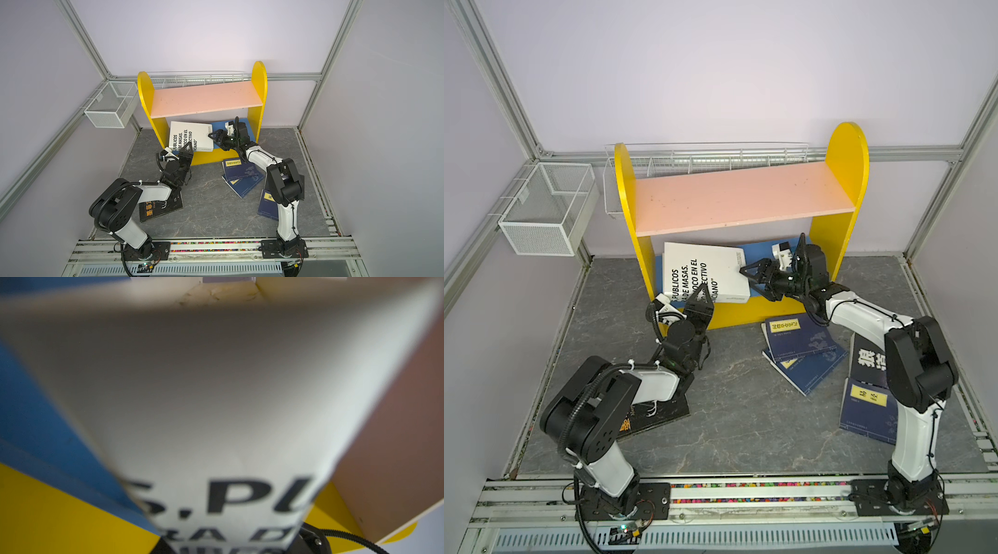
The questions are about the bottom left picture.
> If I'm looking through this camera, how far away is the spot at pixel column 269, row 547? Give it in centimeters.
The depth is 6.0 cm.
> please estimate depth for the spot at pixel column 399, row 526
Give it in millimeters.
The camera is 225 mm from the spot at pixel column 399, row 526.
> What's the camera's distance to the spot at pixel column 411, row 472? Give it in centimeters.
Around 18.4 cm.
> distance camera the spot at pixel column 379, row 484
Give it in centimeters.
I'd say 24.1 cm.
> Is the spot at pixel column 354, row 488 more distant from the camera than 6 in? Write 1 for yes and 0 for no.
1
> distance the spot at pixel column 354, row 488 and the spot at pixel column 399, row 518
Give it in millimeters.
roughly 92 mm
